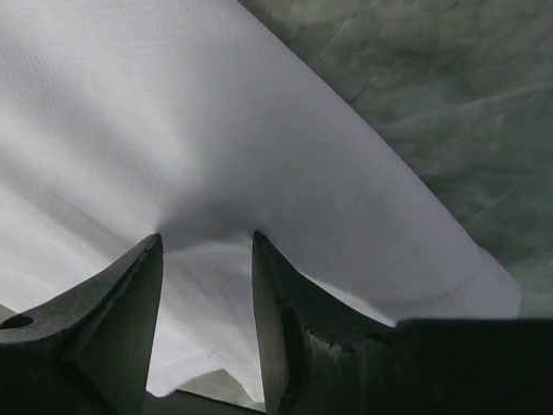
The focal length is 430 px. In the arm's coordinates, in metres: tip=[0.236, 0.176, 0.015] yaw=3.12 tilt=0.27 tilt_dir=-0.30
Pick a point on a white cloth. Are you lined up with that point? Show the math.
White cloth: pixel (76, 99)
Where the gripper would land: (207, 241)
Gap right in the image ≈ -0.037 m
Gap up in the image ≈ 0.051 m
Image right, in the arm's axes = (cos(yaw), sin(yaw)) = (cos(3.12), sin(3.12)) = (-1.000, 0.022)
Image up, in the arm's axes = (-sin(yaw), cos(yaw)) = (-0.022, -1.000)
Move = gap right × image right + gap up × image up = -0.037 × (-1.000, 0.022) + 0.051 × (-0.022, -1.000) = (0.036, -0.052) m
New position = tip + move = (0.236, 0.176) + (0.036, -0.052) = (0.272, 0.124) m
Distance to move = √(0.036² + (-0.052)²) = 0.063 m
Lined up (within 0.02 m)? 0.063 ≥ 0.02, so no
